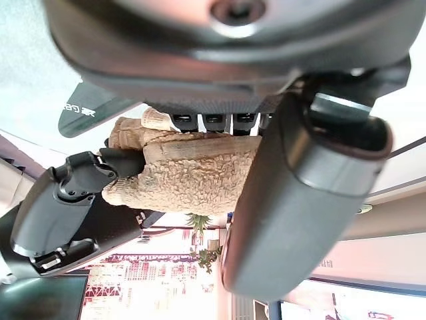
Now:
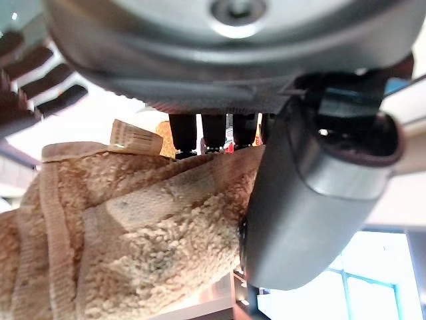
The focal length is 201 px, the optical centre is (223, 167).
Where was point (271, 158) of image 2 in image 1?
on the gripper
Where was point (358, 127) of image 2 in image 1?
on the gripper
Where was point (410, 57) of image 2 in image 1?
on the gripper
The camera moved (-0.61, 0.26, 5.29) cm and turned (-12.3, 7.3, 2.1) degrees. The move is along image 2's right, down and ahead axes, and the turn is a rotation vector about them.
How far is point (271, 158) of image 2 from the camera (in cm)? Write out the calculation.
Match in image 1: it moves with the camera, so can't triangulate
Depth by eye ≈ 6.7 cm
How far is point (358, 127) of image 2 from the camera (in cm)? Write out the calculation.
Match in image 1: it moves with the camera, so can't triangulate
Depth by eye ≈ 5.2 cm
